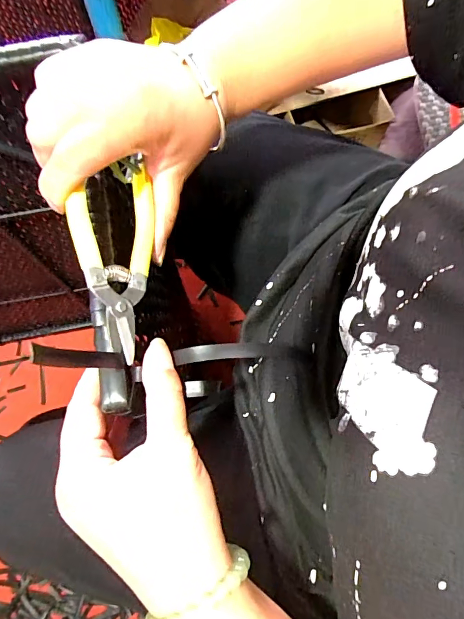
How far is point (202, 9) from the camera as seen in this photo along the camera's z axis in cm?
105.1

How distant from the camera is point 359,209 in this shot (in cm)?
37.1

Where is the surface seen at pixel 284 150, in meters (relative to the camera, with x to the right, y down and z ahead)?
(0.054, -0.162, 0.400)

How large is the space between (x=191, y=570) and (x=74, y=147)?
0.210 m

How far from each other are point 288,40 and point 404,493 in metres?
0.265

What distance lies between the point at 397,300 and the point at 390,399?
52 millimetres

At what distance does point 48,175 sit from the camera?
0.206 m

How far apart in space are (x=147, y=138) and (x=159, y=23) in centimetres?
86.5

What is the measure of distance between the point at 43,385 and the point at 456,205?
0.888m

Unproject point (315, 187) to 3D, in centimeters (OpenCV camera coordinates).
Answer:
(8.4, -12.2, 39.1)

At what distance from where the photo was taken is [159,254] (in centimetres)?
25.5

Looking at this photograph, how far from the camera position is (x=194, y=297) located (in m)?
0.905

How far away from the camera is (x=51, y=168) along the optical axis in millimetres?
204

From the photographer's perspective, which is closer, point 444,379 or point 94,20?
point 444,379

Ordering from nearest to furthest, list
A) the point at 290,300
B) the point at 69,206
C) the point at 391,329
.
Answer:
the point at 391,329
the point at 69,206
the point at 290,300

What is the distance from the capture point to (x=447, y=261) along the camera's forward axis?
172 millimetres

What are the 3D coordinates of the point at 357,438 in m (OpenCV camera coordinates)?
(0.056, 0.058, 0.175)

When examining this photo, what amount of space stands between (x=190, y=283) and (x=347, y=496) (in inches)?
29.39

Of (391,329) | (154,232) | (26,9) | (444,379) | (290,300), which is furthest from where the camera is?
(26,9)

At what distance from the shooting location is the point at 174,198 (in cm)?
25.5

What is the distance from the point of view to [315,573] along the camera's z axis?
256 millimetres

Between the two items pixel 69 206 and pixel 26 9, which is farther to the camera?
pixel 26 9

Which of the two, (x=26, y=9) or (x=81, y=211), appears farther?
(x=26, y=9)
